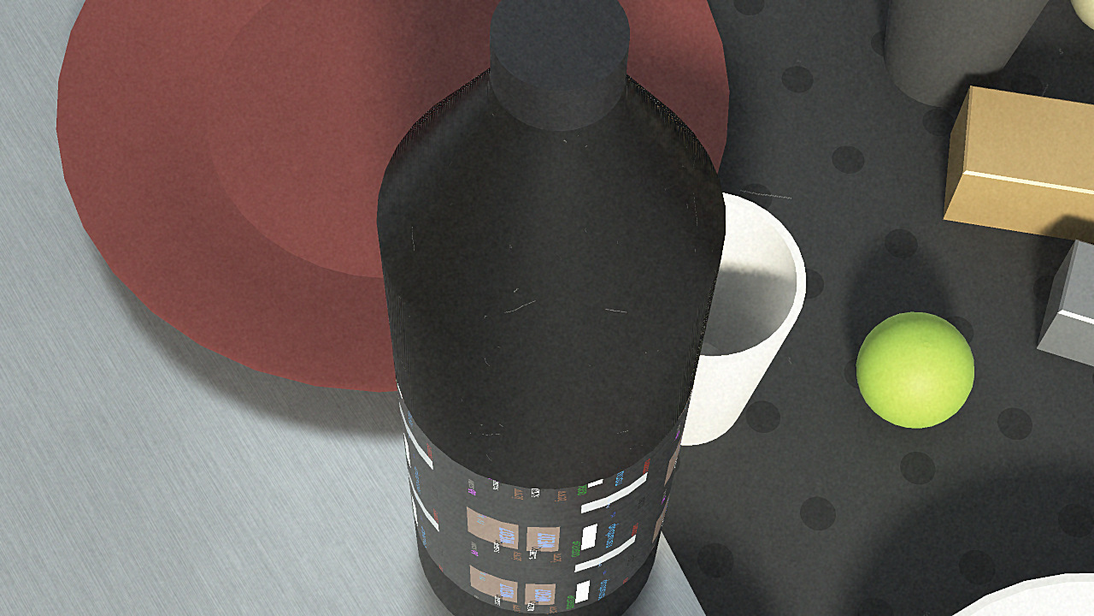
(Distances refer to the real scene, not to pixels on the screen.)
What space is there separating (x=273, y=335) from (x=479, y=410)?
228 mm

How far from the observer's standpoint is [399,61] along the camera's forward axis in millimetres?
758

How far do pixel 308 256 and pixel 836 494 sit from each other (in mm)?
221

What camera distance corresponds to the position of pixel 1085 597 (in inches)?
24.67

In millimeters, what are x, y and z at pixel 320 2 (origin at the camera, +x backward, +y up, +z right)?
(-770, 127, -94)

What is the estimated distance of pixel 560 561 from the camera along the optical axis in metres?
0.571

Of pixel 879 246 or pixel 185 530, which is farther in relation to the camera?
pixel 879 246

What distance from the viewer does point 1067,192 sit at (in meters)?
0.700

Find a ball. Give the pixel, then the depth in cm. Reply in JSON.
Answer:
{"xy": [914, 370], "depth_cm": 65.9}

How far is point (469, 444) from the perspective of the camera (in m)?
0.499

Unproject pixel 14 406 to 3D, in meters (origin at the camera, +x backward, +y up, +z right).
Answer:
(-0.690, -0.037, -0.199)

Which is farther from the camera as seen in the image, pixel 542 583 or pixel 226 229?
pixel 226 229

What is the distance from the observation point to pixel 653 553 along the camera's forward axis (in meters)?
0.640

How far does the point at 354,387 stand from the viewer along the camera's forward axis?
26.45 inches

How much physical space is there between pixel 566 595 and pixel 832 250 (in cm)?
20.1

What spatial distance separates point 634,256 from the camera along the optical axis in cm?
43.2

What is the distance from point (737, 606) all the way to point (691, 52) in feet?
0.741

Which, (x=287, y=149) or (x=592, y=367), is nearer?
(x=592, y=367)
